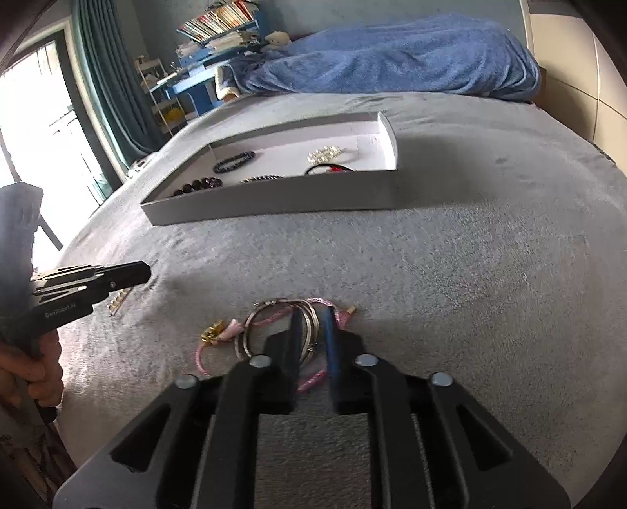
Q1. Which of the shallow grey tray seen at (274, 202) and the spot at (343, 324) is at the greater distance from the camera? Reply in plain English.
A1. I think the shallow grey tray seen at (274, 202).

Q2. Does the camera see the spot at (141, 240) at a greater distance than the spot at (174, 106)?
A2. no

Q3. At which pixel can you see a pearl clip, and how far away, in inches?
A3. (118, 302), 7.1 inches

